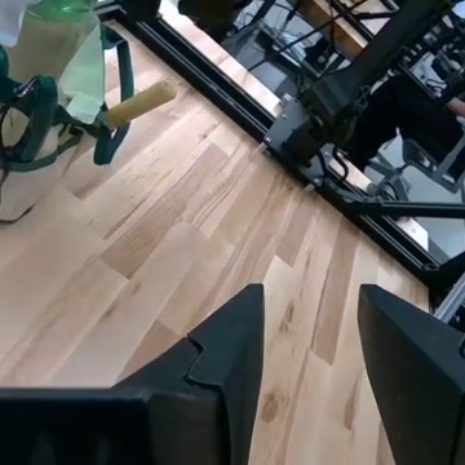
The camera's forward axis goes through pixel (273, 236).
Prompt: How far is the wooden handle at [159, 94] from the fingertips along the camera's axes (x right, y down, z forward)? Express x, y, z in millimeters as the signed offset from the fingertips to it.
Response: -103, -135, 232

